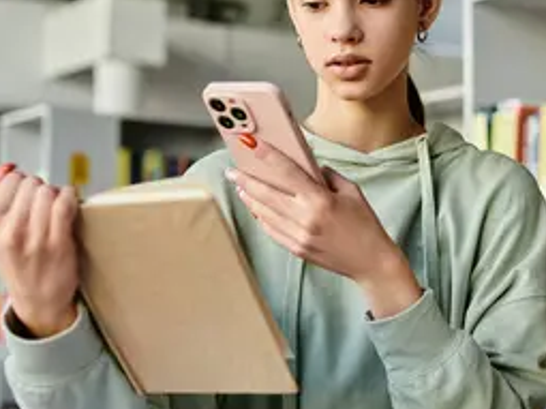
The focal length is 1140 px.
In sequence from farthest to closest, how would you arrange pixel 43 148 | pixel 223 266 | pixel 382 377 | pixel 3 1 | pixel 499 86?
pixel 3 1
pixel 43 148
pixel 499 86
pixel 382 377
pixel 223 266

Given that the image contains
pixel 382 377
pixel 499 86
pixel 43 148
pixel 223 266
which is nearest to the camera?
pixel 223 266

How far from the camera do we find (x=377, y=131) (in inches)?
48.3

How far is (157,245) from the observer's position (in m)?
0.85

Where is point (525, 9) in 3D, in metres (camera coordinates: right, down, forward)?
(0.75, -0.58, 3.34)

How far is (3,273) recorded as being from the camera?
888 millimetres

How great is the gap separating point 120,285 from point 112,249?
38 mm

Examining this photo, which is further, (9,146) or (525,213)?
(9,146)

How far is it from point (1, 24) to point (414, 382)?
21.8 ft

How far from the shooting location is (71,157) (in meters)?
6.23

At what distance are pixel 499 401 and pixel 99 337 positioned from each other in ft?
1.17

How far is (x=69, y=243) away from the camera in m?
0.88

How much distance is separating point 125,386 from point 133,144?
6641 millimetres

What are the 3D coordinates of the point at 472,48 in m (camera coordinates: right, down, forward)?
(0.57, -0.45, 3.23)

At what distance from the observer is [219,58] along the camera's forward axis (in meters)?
7.74

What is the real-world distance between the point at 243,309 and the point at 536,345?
0.36 meters

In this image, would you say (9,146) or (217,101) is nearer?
(217,101)

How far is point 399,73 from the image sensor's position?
1.19 m

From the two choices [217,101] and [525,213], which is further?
[525,213]

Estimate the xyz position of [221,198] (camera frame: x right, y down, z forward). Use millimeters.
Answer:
(-53, -7, 1212)

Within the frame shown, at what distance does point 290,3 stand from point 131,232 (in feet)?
1.29

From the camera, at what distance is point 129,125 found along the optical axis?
7.49 m

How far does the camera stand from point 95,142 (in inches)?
249
